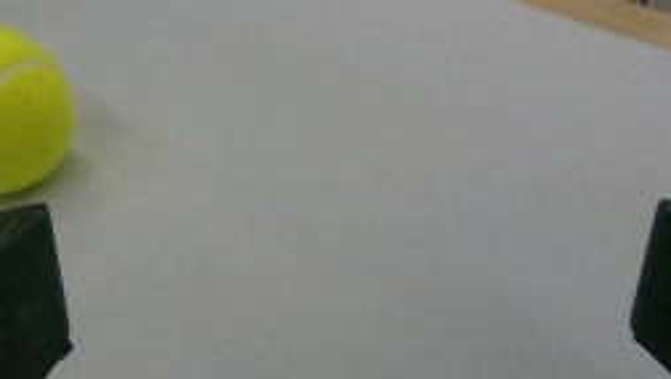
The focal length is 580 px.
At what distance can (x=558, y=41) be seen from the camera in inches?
13.51

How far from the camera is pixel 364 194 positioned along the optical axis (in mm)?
243

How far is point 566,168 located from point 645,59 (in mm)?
116

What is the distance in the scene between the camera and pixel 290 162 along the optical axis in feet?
0.840

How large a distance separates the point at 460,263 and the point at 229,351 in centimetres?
9.1

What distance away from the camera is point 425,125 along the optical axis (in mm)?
280

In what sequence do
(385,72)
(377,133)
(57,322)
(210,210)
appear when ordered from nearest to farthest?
(57,322) < (210,210) < (377,133) < (385,72)

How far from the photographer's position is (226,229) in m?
0.225

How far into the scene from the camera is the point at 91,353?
0.182 meters

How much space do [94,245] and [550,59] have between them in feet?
0.840

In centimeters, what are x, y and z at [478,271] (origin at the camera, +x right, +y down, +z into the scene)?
(5.3, 3.1, 21.5)

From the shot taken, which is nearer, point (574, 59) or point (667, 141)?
point (667, 141)

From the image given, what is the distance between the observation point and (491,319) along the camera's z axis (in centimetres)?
19.9

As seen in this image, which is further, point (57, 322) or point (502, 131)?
point (502, 131)

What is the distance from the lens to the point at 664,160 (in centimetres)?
26.8

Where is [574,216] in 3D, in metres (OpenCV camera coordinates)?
(0.097, 0.011, 0.239)

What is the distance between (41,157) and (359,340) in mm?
137

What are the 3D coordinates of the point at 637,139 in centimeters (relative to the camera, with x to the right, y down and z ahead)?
(14.1, -2.3, 27.8)

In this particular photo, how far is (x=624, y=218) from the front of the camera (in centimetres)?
23.8

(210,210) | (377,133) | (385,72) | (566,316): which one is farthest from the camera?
(385,72)

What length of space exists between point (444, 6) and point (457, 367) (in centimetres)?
25.2

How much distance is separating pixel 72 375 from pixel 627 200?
0.224m

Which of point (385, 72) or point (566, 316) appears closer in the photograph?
point (566, 316)
